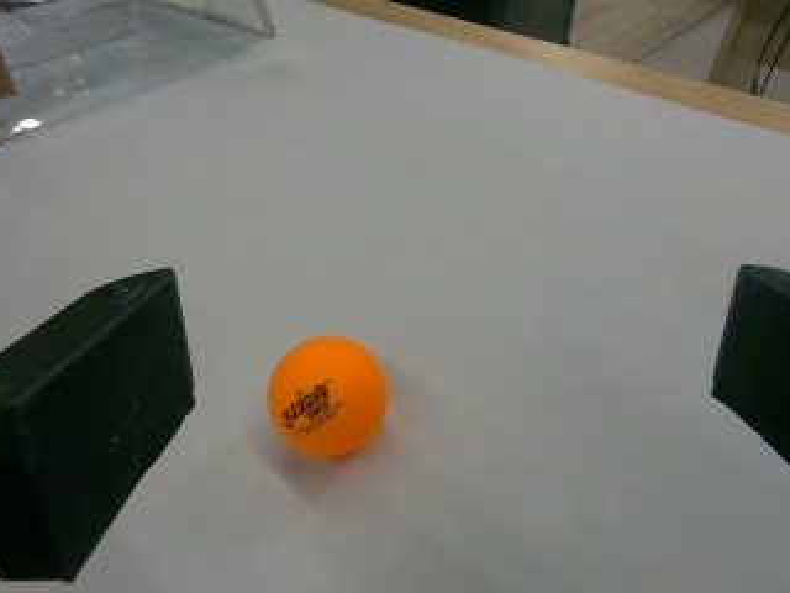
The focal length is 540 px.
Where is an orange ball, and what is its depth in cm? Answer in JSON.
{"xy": [329, 389], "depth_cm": 16.4}
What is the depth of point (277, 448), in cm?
19.0
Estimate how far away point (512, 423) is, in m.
0.197
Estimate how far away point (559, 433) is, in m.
0.193
